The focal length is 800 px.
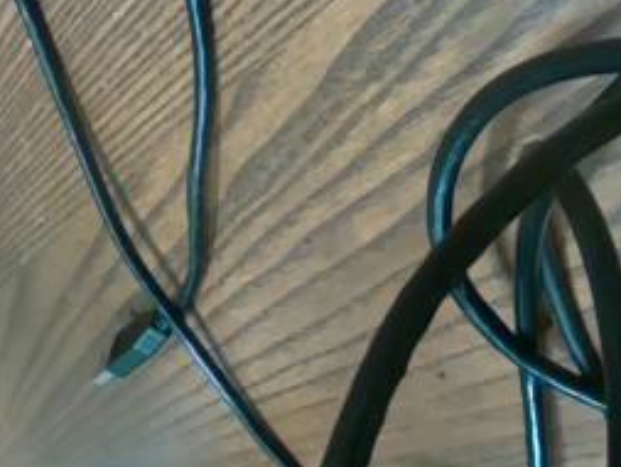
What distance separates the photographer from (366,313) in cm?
20.5

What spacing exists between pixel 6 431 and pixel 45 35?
0.308 metres

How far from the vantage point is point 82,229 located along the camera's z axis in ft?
0.895

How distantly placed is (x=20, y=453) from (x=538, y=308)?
386 mm

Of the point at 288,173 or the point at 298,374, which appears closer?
the point at 288,173

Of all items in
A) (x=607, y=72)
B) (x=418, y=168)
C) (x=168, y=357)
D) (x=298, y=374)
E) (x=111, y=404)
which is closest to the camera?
(x=607, y=72)

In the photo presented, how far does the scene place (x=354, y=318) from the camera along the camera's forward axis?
0.209 metres

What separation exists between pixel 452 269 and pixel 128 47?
0.453 feet

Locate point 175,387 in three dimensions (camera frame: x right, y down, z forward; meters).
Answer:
(-0.050, 0.057, 0.293)

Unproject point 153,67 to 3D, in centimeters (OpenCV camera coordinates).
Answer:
(-4.0, -4.2, 20.5)

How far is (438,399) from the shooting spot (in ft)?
0.675

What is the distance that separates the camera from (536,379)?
177 mm

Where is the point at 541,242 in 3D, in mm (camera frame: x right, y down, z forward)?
(46, 2, 157)

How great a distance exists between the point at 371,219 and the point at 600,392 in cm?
6.3

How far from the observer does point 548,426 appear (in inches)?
7.32

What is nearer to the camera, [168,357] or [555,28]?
[555,28]

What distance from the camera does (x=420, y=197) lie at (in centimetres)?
17.4

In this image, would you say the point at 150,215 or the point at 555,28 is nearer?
the point at 555,28

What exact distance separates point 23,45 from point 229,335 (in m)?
0.105

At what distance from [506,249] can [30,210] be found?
0.186m

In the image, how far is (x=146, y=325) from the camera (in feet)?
0.886

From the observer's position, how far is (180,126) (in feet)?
0.692

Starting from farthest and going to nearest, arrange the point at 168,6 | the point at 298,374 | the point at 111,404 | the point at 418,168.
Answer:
the point at 111,404, the point at 298,374, the point at 168,6, the point at 418,168
